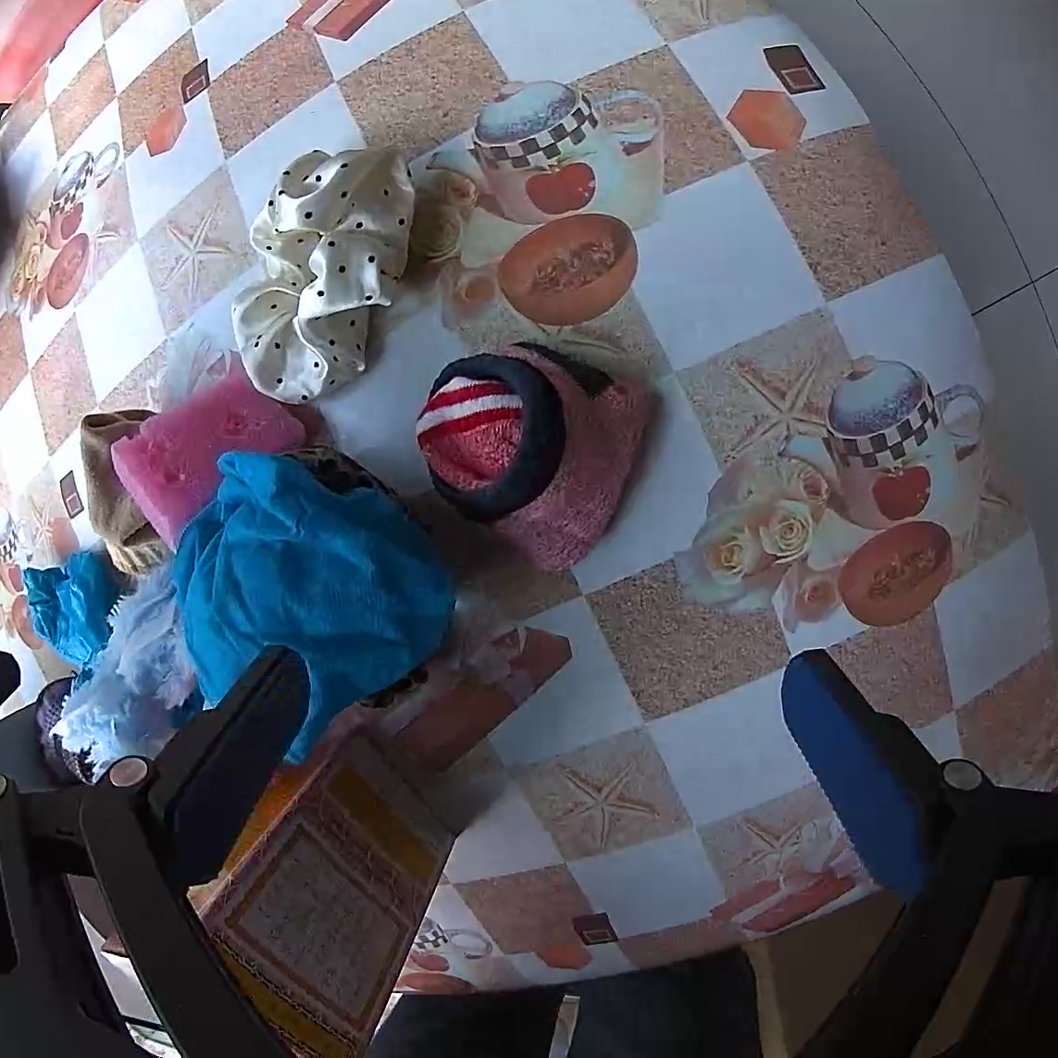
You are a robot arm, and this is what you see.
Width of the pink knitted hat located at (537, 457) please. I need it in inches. Around 2.9 in, I'd say.
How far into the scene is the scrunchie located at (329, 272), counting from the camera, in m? The camera is 0.174 m from the scrunchie located at (329, 272).
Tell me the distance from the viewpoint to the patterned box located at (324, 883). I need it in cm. I'd say 16.2 cm.
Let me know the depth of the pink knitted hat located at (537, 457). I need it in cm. 16.8 cm.
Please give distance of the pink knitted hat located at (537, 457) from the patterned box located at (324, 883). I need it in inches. They're about 6.8 in apart.
